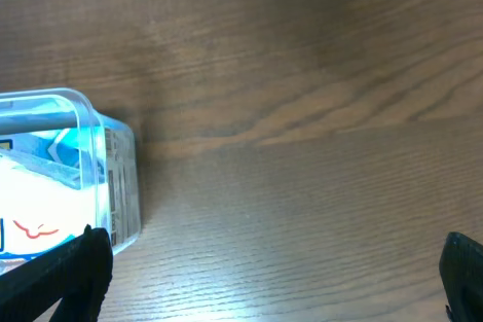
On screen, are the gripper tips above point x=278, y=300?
Yes.
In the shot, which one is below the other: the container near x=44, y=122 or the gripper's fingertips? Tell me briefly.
In the shot, the gripper's fingertips are below the container near x=44, y=122.
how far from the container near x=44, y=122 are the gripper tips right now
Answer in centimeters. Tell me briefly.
About 26.1 centimeters.
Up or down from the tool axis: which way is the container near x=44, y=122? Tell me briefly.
Shift down.
